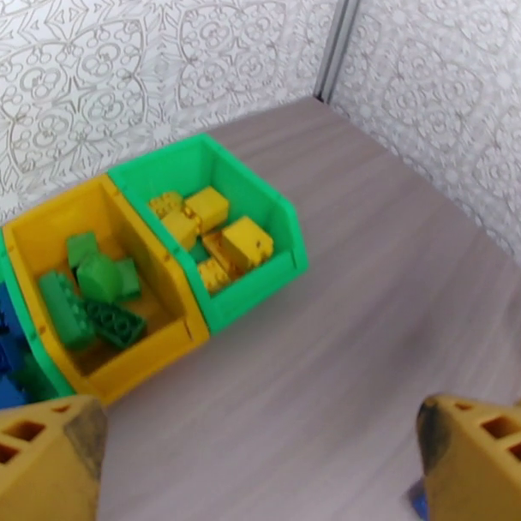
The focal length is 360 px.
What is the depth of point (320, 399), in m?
0.299
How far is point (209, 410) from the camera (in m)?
0.282
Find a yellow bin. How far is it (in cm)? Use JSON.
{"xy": [104, 371], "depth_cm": 24.2}
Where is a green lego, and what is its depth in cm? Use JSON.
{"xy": [72, 324], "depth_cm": 24.9}
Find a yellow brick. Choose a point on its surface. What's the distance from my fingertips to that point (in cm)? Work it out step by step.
Where the fingertips would meet: at (262, 423), depth ≈ 9.0 cm
Yellow brick: at (246, 242), depth ≈ 33.4 cm
Forward = object depth - fingertip depth = 33.4 - 9.0 = 24.4 cm
Right of the fingertips ≈ -0.9 cm
Down from the fingertips ≈ -5.3 cm
Straight-line distance = √(forward² + right² + down²) = √(24.4² + (-0.9)² + (-5.3)²) = 25.0 cm
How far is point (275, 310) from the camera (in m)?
0.351
